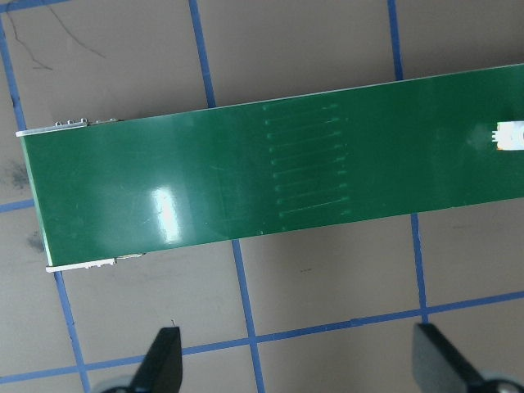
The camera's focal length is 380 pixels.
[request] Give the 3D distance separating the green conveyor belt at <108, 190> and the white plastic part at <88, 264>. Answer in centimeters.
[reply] 8.9 cm
